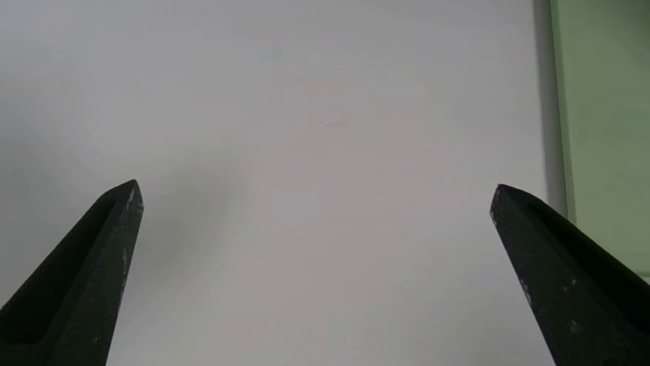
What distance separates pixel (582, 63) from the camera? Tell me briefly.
Around 34.6 centimetres.

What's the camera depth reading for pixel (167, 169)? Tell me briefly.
That's 28.7 centimetres.

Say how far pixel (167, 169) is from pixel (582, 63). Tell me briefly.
They're about 29.0 centimetres apart.

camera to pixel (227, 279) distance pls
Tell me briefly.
Maybe 27.3 centimetres.

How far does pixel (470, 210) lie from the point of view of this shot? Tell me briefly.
30.6 centimetres, roughly.

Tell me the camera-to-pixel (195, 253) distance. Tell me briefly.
The depth is 27.5 centimetres.

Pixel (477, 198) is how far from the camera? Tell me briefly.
Maybe 30.9 centimetres.

